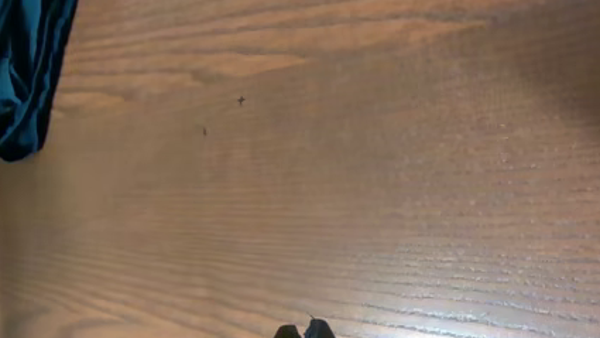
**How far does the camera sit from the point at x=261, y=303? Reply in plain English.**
From the lens, the point at x=261, y=303 is about 29.1 centimetres away.

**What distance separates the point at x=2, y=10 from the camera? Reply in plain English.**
From the viewpoint of this photo, the point at x=2, y=10 is 41.9 centimetres away.

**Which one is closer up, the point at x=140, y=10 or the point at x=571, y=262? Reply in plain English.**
Of the point at x=140, y=10 and the point at x=571, y=262, the lower depth value goes to the point at x=571, y=262.

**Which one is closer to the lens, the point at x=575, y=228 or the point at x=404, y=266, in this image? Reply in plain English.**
Between the point at x=575, y=228 and the point at x=404, y=266, the lens is nearest to the point at x=575, y=228.

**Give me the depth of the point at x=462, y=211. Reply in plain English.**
From the viewpoint of this photo, the point at x=462, y=211 is 23.3 centimetres away.

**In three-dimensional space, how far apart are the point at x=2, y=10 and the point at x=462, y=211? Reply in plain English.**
In the real scene, the point at x=2, y=10 and the point at x=462, y=211 are separated by 43.2 centimetres, point to point.

